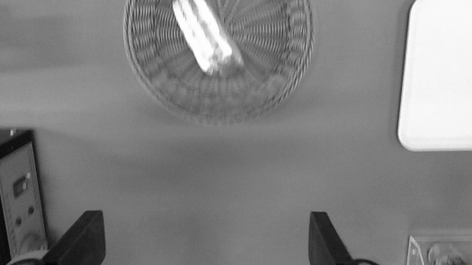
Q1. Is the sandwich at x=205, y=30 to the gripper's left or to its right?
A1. left

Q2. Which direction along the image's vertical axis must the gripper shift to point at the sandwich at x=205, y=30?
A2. up

